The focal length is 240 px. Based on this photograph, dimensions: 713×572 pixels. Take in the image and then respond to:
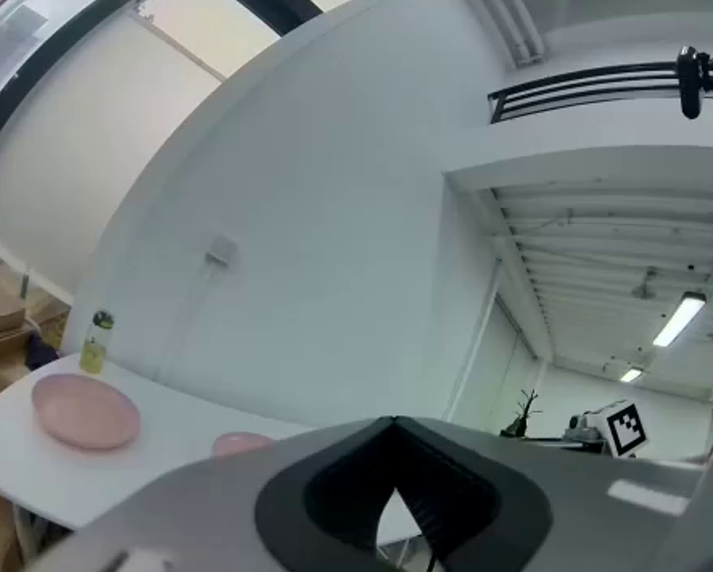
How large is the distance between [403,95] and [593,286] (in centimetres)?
250.0

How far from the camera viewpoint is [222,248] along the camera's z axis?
31.47 inches

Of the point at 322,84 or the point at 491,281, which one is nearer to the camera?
the point at 322,84

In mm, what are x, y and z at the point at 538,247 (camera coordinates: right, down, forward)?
(1688, -393, 1881)

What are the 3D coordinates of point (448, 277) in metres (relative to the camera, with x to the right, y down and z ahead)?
(0.629, -0.061, 1.590)

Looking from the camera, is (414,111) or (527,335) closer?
(414,111)

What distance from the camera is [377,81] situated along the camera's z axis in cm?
109.7

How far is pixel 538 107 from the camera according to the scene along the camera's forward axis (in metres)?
1.352

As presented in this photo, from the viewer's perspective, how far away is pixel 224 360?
83.8 centimetres

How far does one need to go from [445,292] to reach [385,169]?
88.8cm

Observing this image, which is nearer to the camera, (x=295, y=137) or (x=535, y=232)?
(x=295, y=137)

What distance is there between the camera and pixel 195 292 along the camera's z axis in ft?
2.545

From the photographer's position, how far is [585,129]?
0.808 m

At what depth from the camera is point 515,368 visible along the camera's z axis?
319.6 centimetres

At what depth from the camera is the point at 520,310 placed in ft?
8.594

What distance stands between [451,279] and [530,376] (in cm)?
399.2

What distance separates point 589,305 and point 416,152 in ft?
8.781

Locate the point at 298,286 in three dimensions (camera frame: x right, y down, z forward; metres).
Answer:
(-0.236, -0.001, 0.991)

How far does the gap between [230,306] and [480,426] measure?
3.270 metres

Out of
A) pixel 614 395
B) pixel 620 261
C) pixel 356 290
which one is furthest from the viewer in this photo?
pixel 614 395

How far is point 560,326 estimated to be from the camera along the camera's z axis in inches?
112.54

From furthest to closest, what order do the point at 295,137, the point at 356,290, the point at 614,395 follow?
1. the point at 614,395
2. the point at 356,290
3. the point at 295,137

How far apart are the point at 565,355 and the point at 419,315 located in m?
4.468
